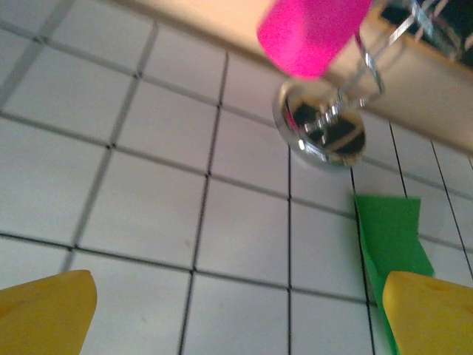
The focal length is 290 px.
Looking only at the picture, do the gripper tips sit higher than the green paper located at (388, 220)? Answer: no
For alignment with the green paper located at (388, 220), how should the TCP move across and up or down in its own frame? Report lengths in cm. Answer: right: 18.2 centimetres; down: 12.7 centimetres
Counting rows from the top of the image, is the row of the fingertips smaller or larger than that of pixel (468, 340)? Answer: smaller
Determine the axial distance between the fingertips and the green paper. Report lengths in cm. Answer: 22.4 centimetres
